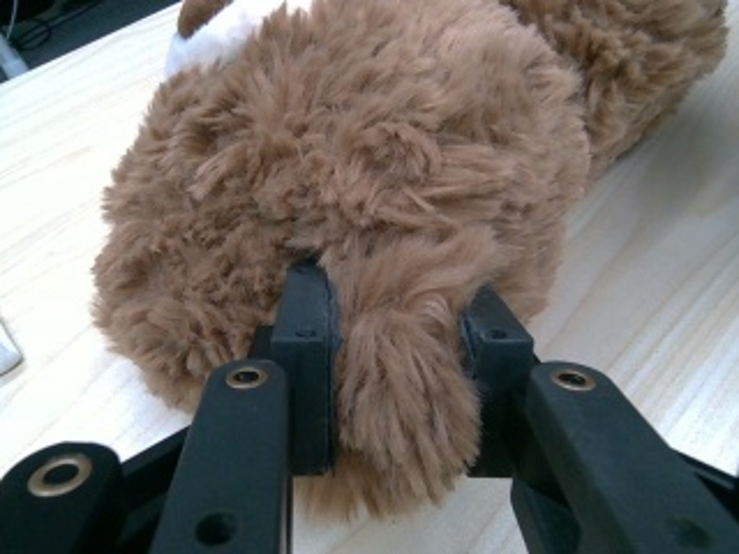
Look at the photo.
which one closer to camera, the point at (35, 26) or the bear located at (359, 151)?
bear located at (359, 151)
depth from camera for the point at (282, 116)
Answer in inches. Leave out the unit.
3.8
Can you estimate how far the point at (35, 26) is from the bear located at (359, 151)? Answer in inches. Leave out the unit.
89.9
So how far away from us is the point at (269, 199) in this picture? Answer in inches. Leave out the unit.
3.7
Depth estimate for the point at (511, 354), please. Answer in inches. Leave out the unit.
3.1
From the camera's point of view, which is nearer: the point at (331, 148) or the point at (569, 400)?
point at (569, 400)
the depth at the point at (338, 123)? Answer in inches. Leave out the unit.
3.7
